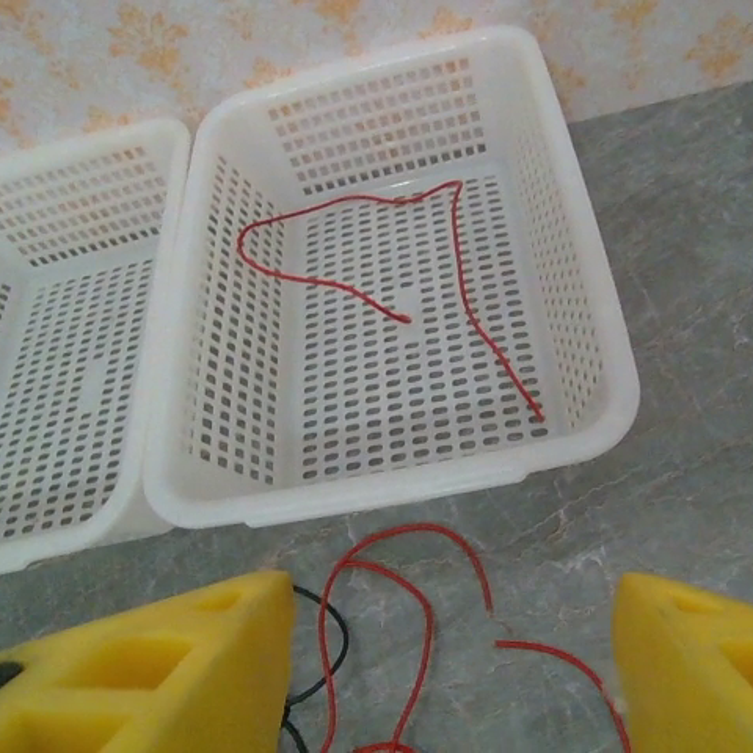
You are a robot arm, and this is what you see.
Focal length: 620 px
Suppose the picture is rotated 270 degrees counterclockwise. Is the wallpaper seen at (x=36, y=69) then in the bottom or top half?
A: top B: bottom
A
Which way should the wallpaper seen at (x=36, y=69) slide to reach the farther side edge of the photo, left or right?
A: left B: right
B
